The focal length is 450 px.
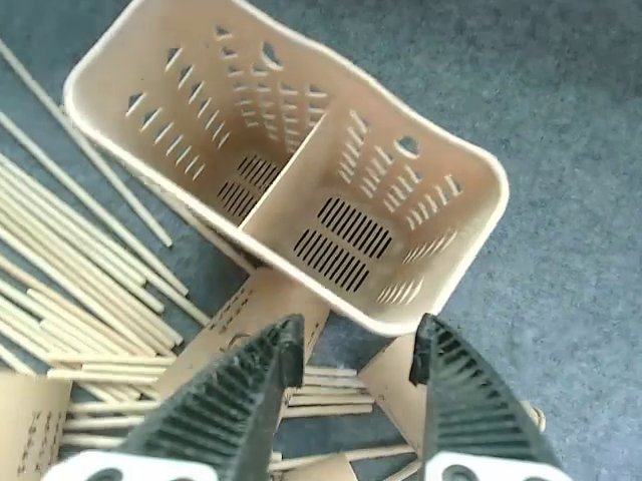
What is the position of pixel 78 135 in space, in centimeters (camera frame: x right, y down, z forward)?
(-17.3, -7.2, 31.0)

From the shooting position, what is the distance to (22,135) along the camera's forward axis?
0.307 m

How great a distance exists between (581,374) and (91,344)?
0.321 meters

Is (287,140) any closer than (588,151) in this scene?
Yes

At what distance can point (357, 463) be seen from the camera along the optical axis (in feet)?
0.952

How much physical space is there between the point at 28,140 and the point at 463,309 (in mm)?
316

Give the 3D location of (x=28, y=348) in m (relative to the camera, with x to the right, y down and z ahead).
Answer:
(-0.191, 0.068, 0.285)

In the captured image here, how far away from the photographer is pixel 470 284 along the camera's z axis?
310 millimetres

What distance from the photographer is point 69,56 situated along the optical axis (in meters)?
0.322

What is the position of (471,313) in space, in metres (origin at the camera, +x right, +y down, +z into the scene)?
(0.094, 0.049, 0.307)

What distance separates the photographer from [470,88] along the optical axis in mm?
333

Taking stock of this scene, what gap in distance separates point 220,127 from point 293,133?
4.9 centimetres

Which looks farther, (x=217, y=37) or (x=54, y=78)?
(x=54, y=78)

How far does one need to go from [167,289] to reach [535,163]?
0.269 meters

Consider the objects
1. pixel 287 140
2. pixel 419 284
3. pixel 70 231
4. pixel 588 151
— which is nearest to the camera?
pixel 419 284

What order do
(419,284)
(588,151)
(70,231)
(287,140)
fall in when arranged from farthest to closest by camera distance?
(588,151) > (70,231) > (287,140) > (419,284)

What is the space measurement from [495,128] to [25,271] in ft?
1.098

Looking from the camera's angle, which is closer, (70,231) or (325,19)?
(70,231)

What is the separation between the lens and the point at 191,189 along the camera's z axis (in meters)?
0.288

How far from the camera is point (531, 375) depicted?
0.992 ft

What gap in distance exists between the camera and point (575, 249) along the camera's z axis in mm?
318

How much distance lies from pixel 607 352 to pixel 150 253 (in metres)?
0.314

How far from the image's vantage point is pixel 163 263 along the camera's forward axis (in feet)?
0.989
